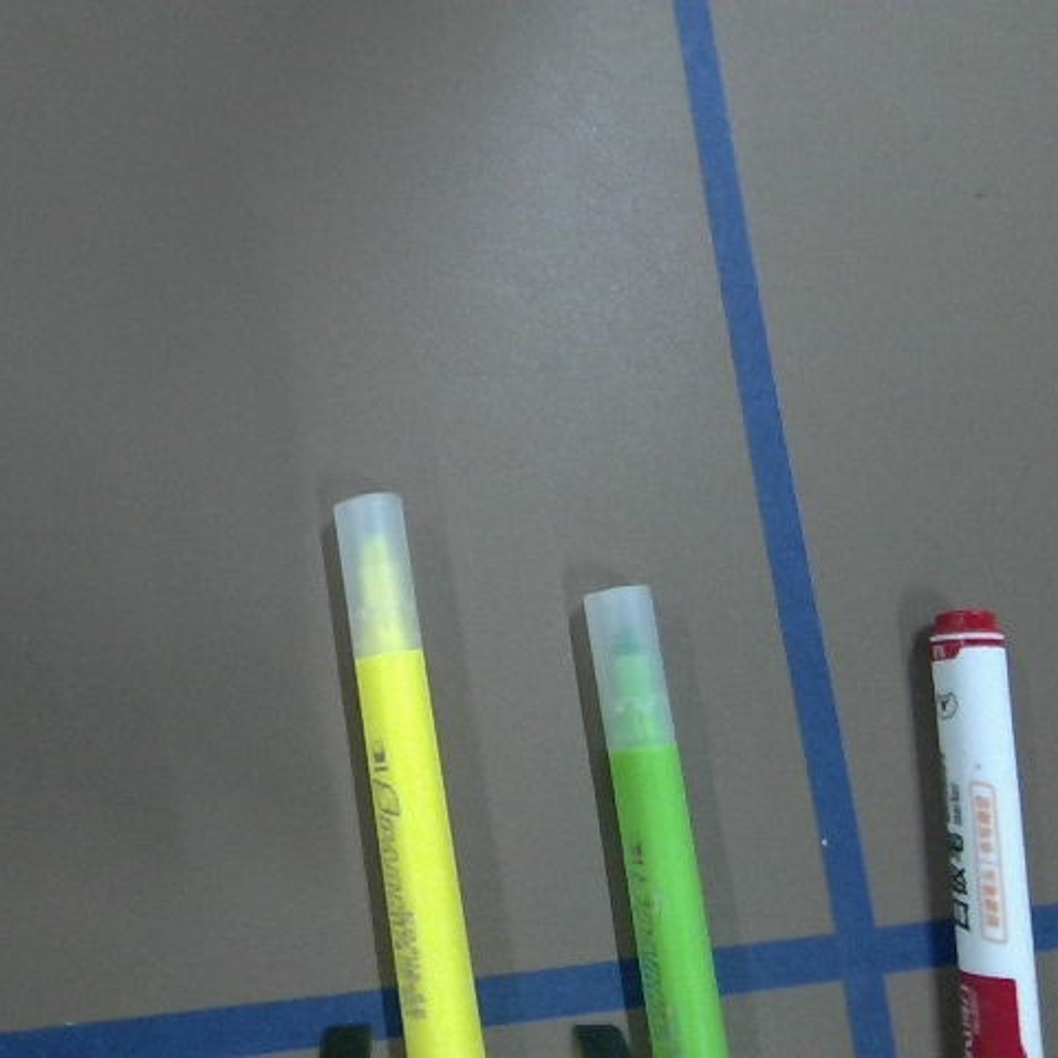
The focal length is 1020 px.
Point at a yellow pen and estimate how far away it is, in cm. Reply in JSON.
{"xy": [426, 926], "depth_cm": 20.9}
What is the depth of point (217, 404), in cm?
23.7
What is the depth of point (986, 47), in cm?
28.6
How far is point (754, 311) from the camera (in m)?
0.26
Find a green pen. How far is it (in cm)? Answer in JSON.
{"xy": [679, 1003], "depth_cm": 21.3}
